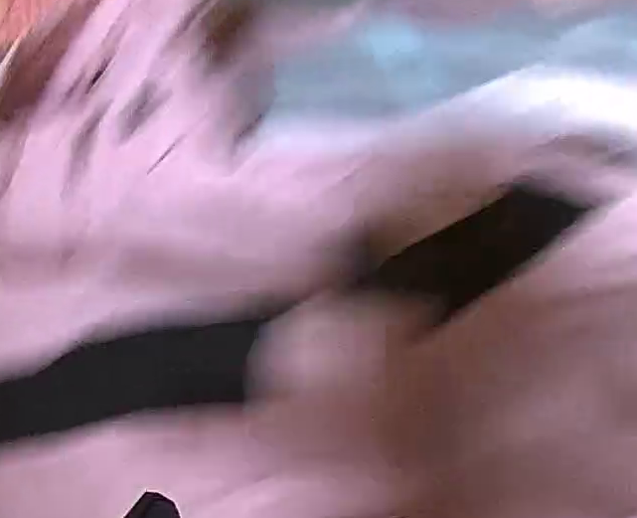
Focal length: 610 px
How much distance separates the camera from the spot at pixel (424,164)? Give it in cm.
About 39.5 centimeters from the camera.
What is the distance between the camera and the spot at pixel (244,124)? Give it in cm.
I'd estimate 47.4 centimeters.
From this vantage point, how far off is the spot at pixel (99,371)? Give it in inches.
12.6 inches from the camera.
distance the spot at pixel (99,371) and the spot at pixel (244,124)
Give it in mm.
I'd say 233 millimeters.
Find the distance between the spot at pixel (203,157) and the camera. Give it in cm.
Roughly 38.3 centimeters from the viewpoint.
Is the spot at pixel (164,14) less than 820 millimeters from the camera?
yes
